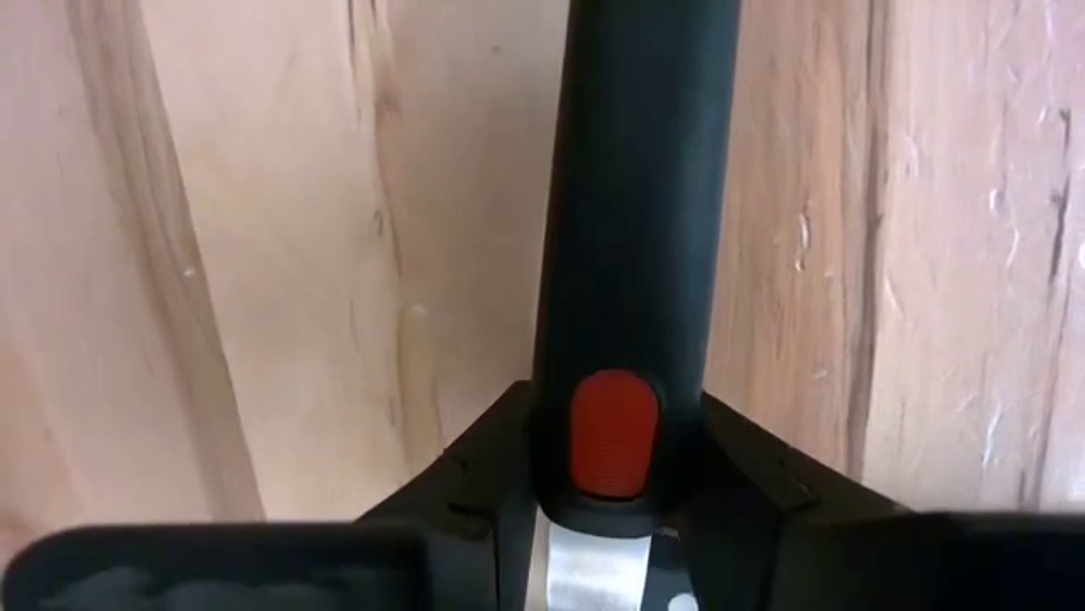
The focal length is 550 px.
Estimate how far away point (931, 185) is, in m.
0.106
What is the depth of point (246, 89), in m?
0.105
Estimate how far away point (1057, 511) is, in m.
0.126
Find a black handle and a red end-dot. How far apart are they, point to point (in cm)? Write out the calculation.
Black handle: pixel (631, 240), depth ≈ 7.3 cm
Red end-dot: pixel (609, 426), depth ≈ 7.5 cm
Difference across the image ≈ 2.5 cm
Depth difference = 7.5 - 7.3 = 0.2 cm
Total distance = sqrt(difference across the image^2 + depth difference^2) = sqrt(2.5^2 + 0.2^2) = 2.5 cm
